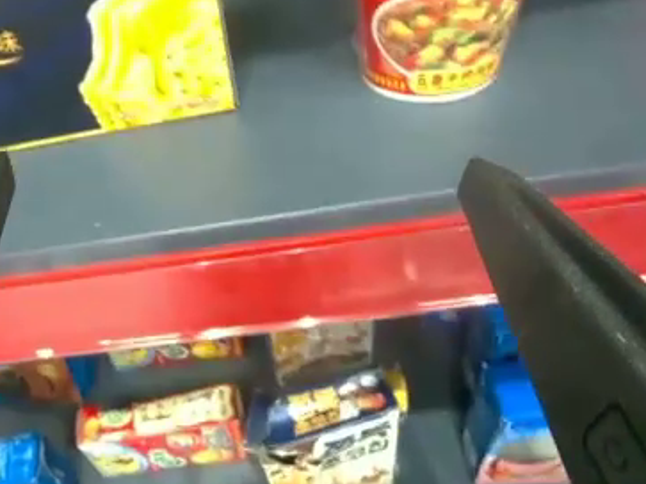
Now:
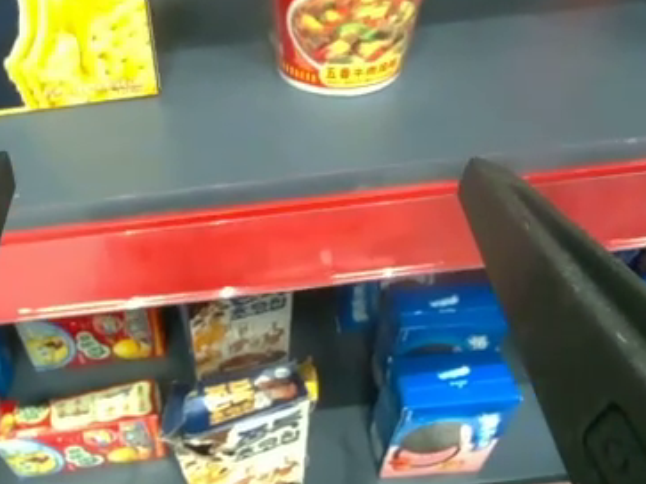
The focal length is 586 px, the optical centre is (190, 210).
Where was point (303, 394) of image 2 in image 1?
[392, 404]
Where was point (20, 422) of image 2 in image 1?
[105, 426]
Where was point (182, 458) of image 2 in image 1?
[267, 467]
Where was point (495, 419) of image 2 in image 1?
hidden
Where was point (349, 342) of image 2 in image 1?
[437, 343]
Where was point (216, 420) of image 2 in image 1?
[301, 430]
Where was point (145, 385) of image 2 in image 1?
[225, 389]
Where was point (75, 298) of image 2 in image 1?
[153, 329]
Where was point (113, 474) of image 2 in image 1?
[196, 475]
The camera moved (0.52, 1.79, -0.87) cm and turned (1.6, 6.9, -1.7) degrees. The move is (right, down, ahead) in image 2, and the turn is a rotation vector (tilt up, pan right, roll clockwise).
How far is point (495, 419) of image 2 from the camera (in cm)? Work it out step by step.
Match in image 1: hidden, so can't triangulate
Depth by eye ~ 47.6 cm
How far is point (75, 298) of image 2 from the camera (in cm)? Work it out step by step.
Match in image 1: (153, 329)
Lens distortion: small
With the camera's turn undone = (153, 329) rotated by (-1.6, -6.9, 1.7) degrees = (77, 346)
Disparity in y = 346 - 298 = 48 px
Pixels from centre = 346 - 210 = 136 px
Depth = (focal length * move down - pixels from centre * move ahead) / disparity = (586 * 1.79 - 136 * (-0.87)) / 48 = (1048.94 - (-118.32)) / 48 = 1167.26 / 48 = 24.3 cm
